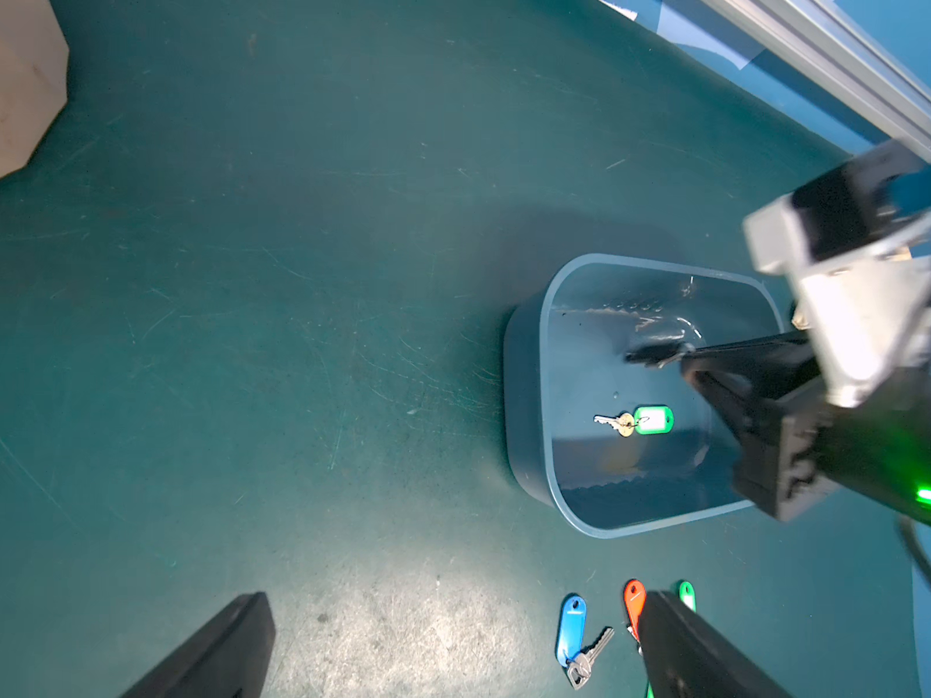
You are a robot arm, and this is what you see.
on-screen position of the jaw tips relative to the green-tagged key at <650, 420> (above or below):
below
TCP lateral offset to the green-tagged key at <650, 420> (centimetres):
right: 16.6
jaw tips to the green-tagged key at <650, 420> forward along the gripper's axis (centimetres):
21.8
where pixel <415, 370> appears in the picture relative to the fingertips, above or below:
above
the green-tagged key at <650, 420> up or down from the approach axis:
down
